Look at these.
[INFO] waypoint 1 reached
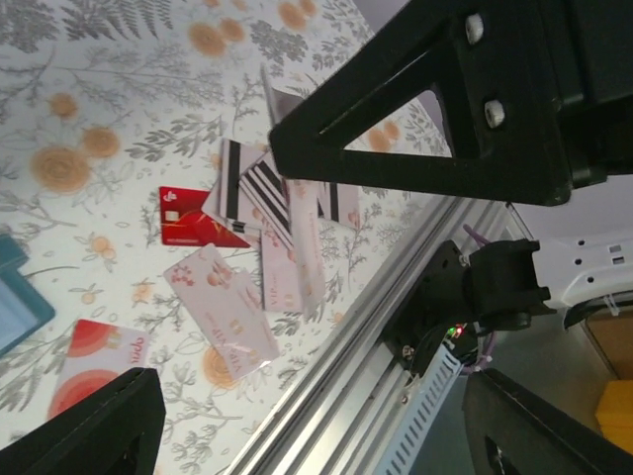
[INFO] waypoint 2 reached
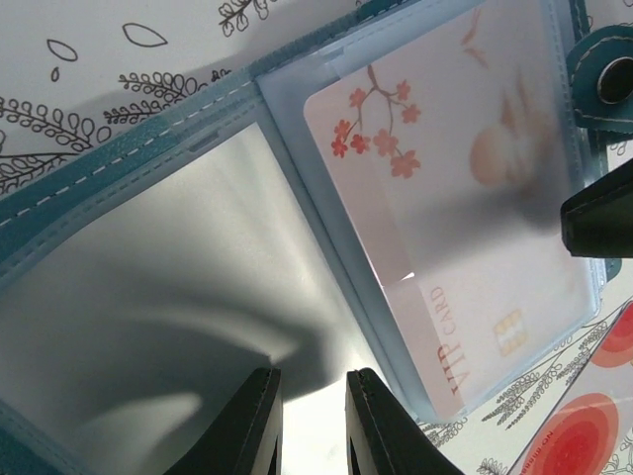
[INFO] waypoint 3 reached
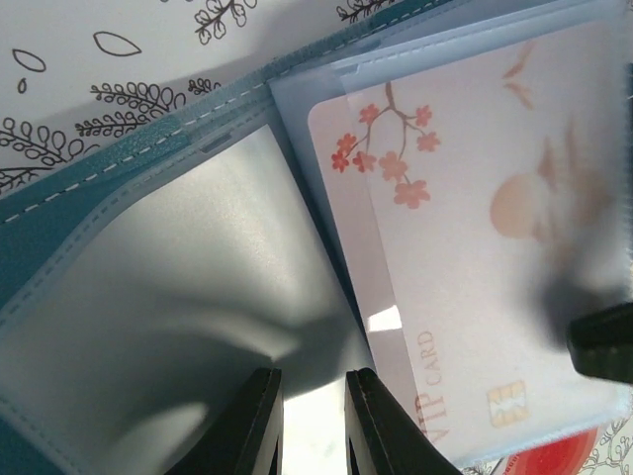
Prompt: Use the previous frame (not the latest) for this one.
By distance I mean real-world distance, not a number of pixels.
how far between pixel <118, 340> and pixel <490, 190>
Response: 0.083 meters

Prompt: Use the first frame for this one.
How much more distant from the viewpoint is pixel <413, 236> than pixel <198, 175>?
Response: 0.170 meters

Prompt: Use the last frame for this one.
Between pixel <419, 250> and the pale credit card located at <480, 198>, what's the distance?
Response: 0.015 meters

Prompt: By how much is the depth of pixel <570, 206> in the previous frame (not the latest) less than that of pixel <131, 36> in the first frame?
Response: 0.302 meters

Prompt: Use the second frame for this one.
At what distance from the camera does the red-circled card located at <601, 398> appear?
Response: 0.163 meters

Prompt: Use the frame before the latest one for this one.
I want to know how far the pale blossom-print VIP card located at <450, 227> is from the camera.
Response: 0.092 meters

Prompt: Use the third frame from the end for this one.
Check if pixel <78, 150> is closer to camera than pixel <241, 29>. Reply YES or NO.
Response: YES

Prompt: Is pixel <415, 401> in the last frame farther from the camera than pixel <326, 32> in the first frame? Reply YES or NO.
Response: NO

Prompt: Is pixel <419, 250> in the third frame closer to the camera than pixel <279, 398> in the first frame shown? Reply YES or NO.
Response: YES

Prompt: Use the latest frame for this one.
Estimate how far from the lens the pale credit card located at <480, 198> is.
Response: 0.079 meters

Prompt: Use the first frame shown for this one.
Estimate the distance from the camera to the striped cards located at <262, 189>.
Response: 0.426 meters

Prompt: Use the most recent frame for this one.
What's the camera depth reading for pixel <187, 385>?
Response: 0.087 meters

